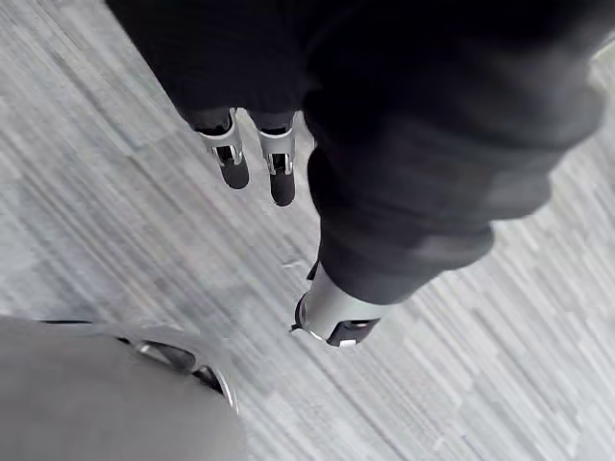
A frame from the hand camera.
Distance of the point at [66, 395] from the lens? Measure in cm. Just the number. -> 15.8
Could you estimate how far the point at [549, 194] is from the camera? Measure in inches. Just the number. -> 2.8
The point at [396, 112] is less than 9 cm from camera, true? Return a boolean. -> True
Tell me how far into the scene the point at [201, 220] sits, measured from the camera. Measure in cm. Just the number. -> 57.1
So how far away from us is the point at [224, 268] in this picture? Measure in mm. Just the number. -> 570
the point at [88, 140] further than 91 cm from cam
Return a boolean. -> False
